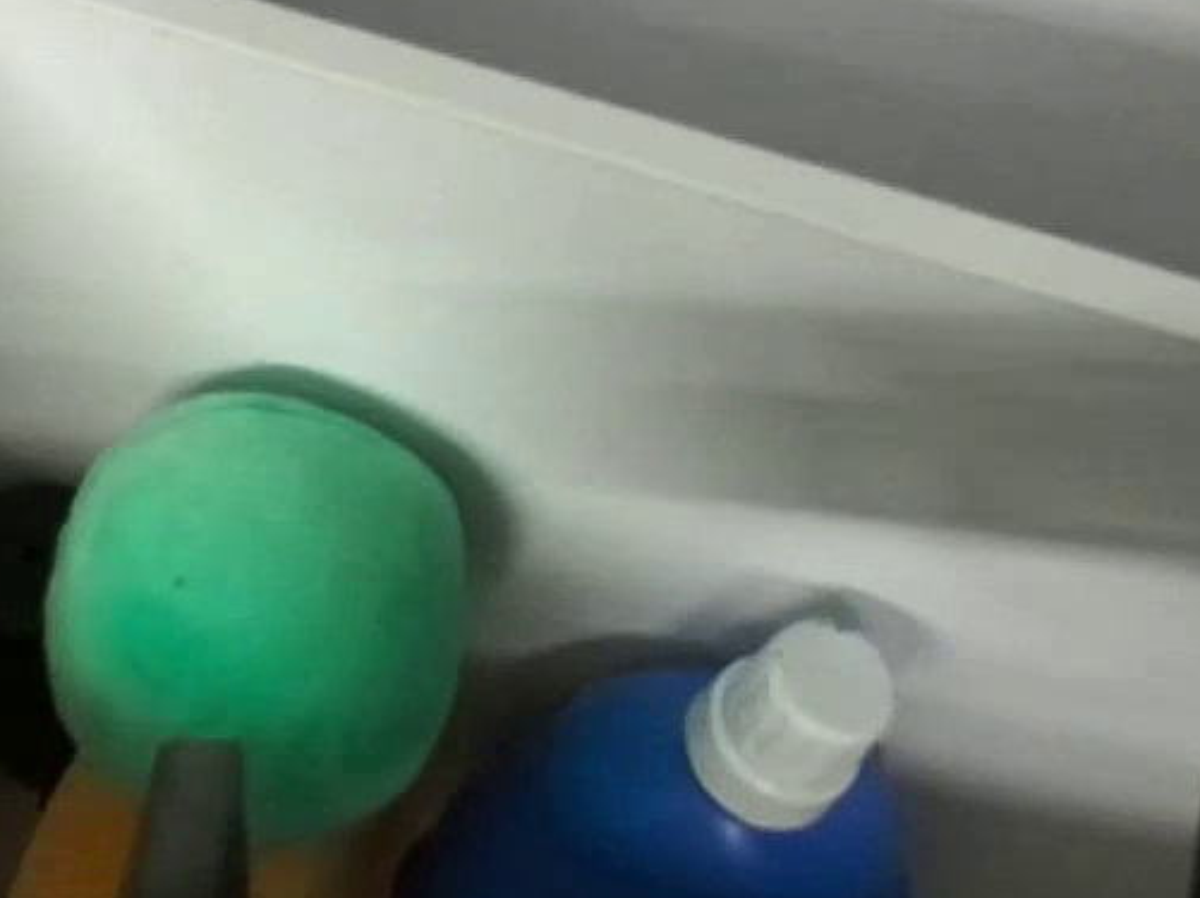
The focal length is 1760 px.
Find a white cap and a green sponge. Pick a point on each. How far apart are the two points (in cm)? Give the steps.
White cap: pixel (794, 719), depth ≈ 24.2 cm
Green sponge: pixel (259, 595), depth ≈ 23.6 cm
Difference in the image plane ≈ 7.5 cm
Depth difference = 24.2 − 23.6 = 0.6 cm
Straight-line distance = √(difference in the image plane² + depth difference²) = √(7.5² + 0.6²) = 7.5 cm
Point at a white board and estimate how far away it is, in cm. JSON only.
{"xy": [805, 211], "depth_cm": 20.4}
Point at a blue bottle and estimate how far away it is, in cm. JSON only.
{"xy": [623, 836], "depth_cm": 27.1}
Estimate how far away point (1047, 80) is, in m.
0.30
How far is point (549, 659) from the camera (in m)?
0.30
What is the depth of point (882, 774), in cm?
28.9
